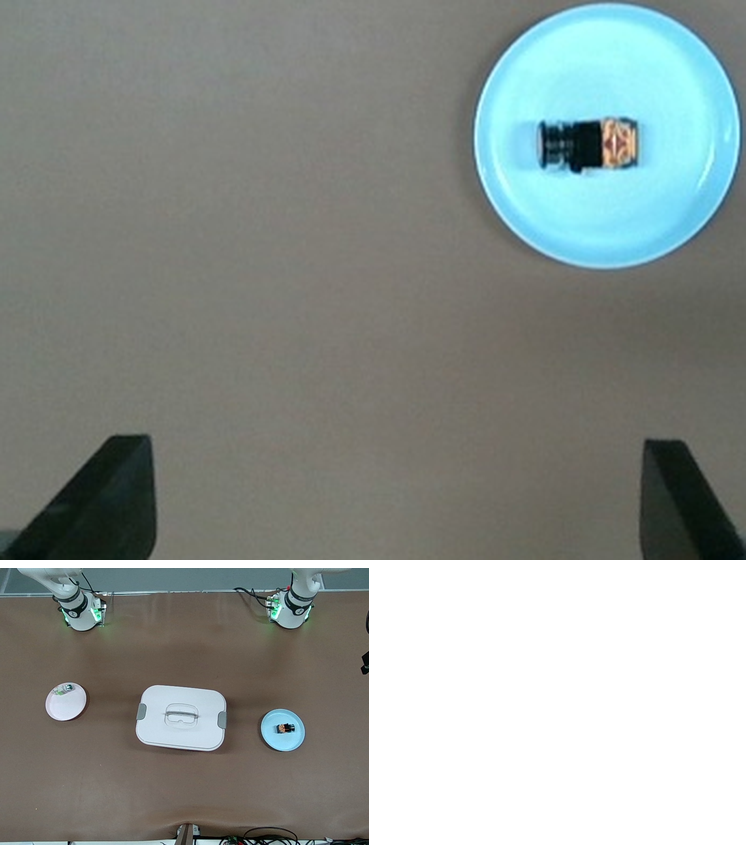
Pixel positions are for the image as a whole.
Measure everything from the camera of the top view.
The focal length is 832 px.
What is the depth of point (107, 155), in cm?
60.8
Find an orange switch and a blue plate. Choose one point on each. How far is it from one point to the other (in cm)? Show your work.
Orange switch: pixel (595, 147), depth ≈ 57.0 cm
Blue plate: pixel (613, 57), depth ≈ 59.0 cm
Difference across the image ≈ 6.7 cm
Depth difference = 59.0 - 57.0 = 2.0 cm
Distance = √(difference across the image² + depth difference²) = √(6.7² + 2.0²) = 7.0 cm
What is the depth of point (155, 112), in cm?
60.4
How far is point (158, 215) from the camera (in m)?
0.611
